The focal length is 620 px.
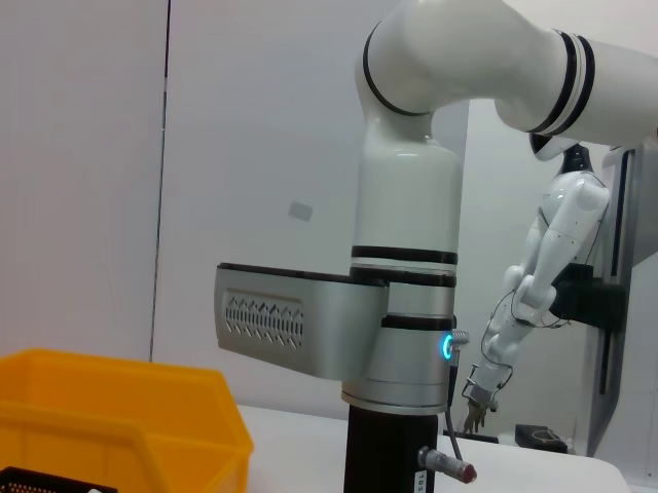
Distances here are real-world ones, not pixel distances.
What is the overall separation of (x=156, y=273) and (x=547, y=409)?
189.4 cm

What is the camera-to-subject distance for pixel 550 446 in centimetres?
199.3

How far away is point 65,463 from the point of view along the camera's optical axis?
42.4 centimetres

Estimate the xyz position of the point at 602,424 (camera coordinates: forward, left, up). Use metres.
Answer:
(1.903, -0.845, -0.531)

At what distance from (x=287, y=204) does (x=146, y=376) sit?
0.338 meters

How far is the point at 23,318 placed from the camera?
0.626 metres

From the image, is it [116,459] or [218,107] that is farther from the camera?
[218,107]

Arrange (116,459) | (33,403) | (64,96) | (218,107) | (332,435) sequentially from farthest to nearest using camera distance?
1. (218,107)
2. (332,435)
3. (64,96)
4. (33,403)
5. (116,459)

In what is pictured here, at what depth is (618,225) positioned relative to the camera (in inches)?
74.41

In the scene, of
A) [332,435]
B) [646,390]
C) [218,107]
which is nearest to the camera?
[332,435]

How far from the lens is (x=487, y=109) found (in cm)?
234.1

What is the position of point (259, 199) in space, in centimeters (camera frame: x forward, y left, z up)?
(82.4, 8.2, 6.5)

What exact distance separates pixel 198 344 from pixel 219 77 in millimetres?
358

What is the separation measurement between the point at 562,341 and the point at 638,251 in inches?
23.30

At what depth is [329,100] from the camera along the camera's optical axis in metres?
0.796

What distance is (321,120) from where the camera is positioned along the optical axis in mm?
800

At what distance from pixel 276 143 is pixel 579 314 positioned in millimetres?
1420

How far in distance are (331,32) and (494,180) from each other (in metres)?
1.698

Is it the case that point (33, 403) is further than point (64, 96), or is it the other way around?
point (64, 96)

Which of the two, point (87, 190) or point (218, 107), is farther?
point (218, 107)

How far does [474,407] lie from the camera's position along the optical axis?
205.0 centimetres

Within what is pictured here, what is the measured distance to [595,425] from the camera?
1.912 m

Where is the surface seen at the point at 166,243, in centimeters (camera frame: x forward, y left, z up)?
(85.4, 21.2, 0.7)
